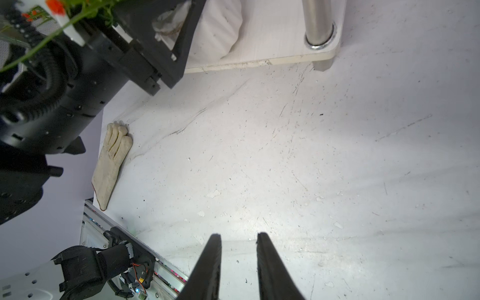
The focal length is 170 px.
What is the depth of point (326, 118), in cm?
23.2
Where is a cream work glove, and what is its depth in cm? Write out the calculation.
Position in the image: (117, 142)
Edge pixels: (99, 205), (122, 126)
Span in the image = √((122 - 99)² + (205 - 126)²) = 82 px
Real span ≈ 25.3 cm
Depth = focal length × real span / span in the image = 170 × 25.3 / 82 = 52.5 cm
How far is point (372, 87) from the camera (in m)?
0.208
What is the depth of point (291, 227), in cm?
24.7
